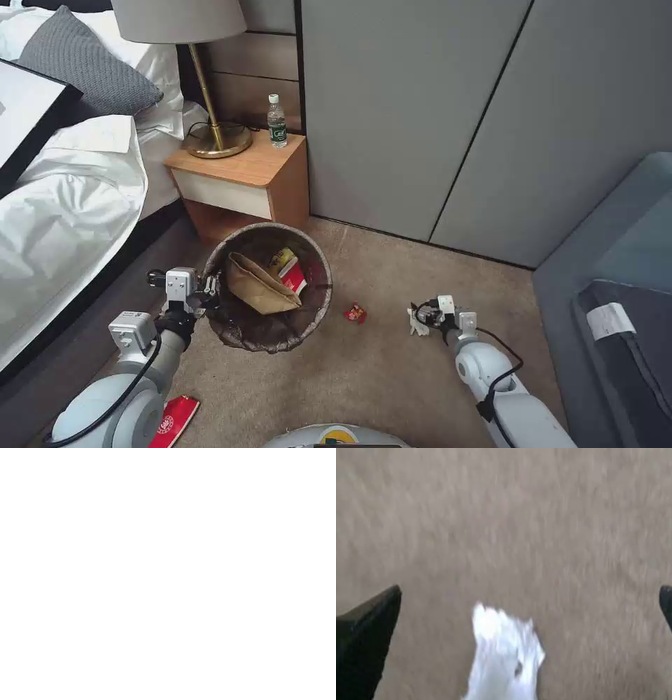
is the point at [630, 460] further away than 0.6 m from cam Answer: nope
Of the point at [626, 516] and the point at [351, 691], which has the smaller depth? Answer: point at [351, 691]
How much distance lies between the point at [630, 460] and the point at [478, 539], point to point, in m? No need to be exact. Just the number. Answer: 0.16
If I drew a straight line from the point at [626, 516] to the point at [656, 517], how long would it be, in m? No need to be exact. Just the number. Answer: 0.03
